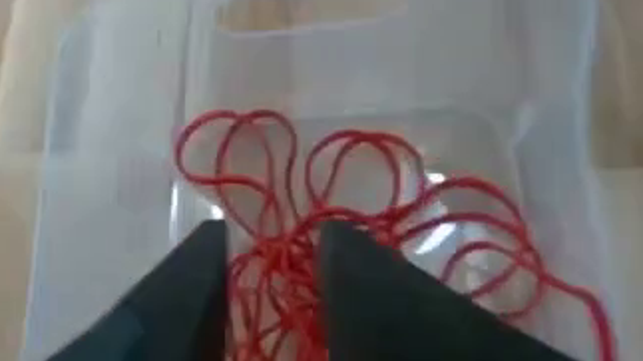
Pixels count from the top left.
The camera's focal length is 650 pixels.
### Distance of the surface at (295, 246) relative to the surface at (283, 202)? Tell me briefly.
About 0.018m.

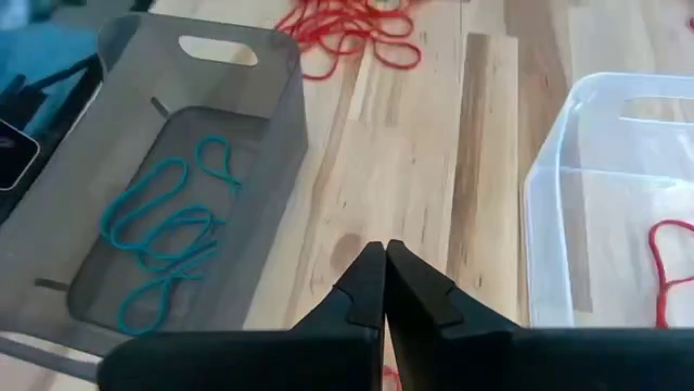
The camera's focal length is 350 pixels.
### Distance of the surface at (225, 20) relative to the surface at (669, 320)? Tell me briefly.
About 0.415m.

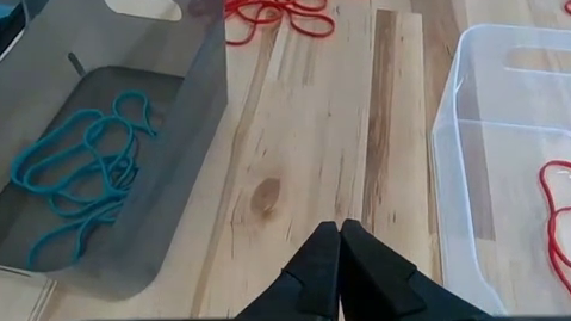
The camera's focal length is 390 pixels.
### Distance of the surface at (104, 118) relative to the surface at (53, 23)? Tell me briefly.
About 0.073m.

